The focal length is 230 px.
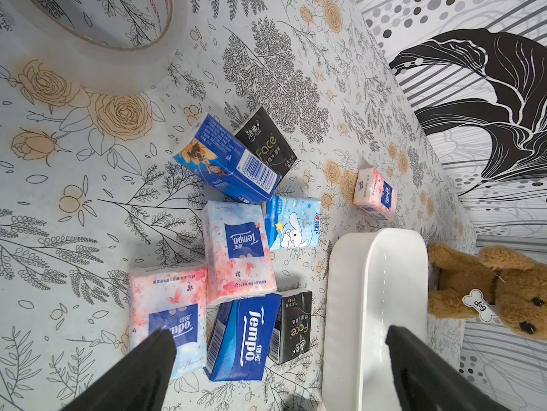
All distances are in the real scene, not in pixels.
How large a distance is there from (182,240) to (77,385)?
0.111 metres

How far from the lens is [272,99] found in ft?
0.845

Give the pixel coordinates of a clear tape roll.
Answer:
(96, 35)

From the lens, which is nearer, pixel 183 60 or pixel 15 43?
pixel 15 43

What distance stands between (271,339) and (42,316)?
17.9 centimetres

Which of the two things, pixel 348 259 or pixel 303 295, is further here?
pixel 348 259

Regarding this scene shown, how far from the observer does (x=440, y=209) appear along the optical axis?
54.4cm

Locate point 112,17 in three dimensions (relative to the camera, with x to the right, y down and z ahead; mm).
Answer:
(-118, -129, 171)

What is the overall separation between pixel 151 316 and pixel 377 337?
348 mm

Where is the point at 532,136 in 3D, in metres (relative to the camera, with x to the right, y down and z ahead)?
(0.491, -0.122, 0.433)

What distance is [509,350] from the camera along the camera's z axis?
2.008 ft

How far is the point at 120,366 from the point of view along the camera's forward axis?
71mm

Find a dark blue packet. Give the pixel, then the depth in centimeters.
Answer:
[245, 334], 20.1 centimeters

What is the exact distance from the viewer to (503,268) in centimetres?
39.8

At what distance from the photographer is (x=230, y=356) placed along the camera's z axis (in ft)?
0.625

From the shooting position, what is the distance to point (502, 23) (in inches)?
12.68

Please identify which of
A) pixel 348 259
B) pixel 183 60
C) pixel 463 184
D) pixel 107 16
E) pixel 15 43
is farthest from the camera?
pixel 463 184

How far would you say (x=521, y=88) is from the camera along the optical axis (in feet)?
1.236

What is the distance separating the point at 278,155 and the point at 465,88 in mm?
406
